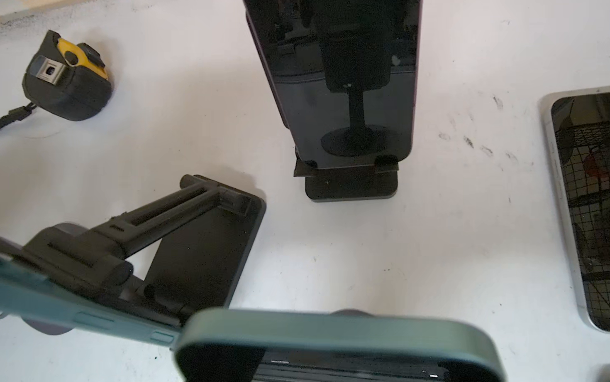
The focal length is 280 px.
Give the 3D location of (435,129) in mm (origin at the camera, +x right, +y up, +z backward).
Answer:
(102, 44, -207)

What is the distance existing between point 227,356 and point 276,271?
154 mm

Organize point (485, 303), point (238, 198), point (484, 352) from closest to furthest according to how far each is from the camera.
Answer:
point (484, 352) < point (485, 303) < point (238, 198)

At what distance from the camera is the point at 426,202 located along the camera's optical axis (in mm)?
196

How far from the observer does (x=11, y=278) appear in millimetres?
89

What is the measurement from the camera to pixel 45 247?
143 millimetres

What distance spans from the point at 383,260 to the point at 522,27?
0.208 metres

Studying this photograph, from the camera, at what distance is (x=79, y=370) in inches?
9.34

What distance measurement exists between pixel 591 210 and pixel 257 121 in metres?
0.252

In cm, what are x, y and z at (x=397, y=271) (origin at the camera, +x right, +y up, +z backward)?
(6.7, -5.4, -18.9)

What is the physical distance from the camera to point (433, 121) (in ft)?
0.688

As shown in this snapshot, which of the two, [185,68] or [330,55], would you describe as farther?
[185,68]

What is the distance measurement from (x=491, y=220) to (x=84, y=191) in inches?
13.52

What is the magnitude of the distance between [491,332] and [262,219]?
17.9 centimetres

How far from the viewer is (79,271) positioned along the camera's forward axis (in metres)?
0.133

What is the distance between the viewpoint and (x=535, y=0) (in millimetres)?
212

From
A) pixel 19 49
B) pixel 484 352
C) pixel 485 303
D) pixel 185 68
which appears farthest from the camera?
pixel 19 49

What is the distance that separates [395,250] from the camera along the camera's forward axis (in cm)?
19.4

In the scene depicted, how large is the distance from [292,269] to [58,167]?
24.9cm

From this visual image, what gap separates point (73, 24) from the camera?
34.3 centimetres

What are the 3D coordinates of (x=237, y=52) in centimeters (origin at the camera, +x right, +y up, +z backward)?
(-6.0, 12.0, -27.6)

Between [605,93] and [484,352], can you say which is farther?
[605,93]

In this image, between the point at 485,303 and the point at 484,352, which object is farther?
the point at 485,303
